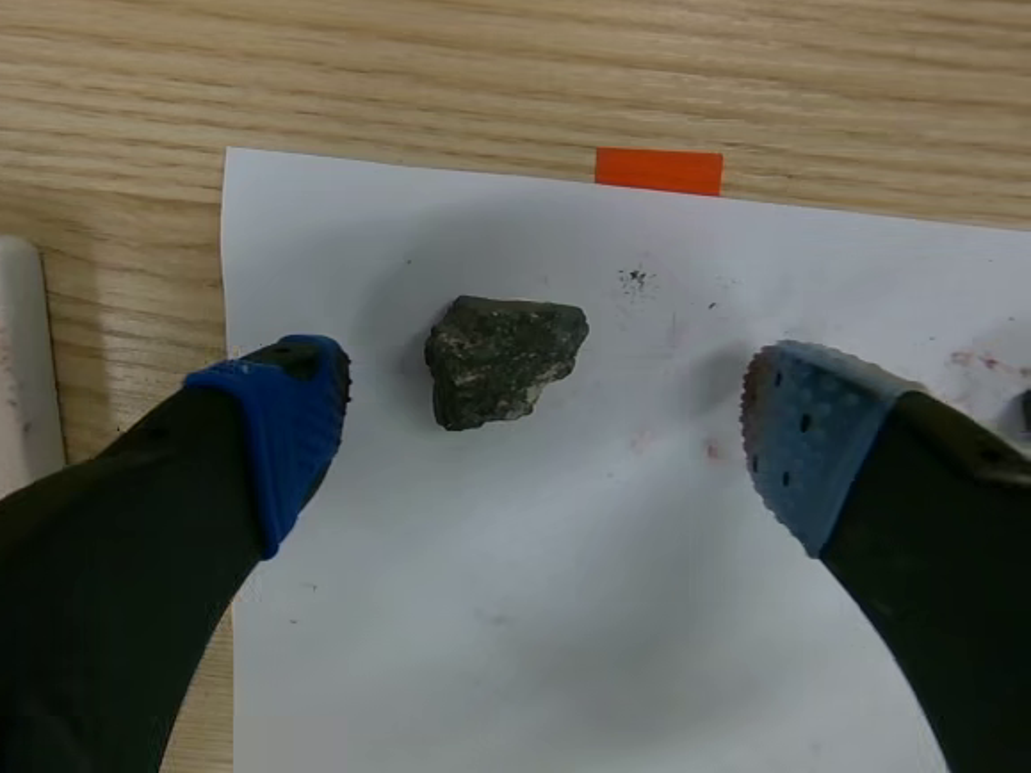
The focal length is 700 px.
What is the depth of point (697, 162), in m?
0.12
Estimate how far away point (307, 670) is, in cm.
15.3
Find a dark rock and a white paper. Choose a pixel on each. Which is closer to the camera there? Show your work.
Dark rock: at (494, 353), depth ≈ 10.9 cm
White paper: at (558, 590), depth ≈ 14.4 cm
Compare the depths: 10.9 < 14.4
Closer to the camera: dark rock
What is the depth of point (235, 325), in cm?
12.8
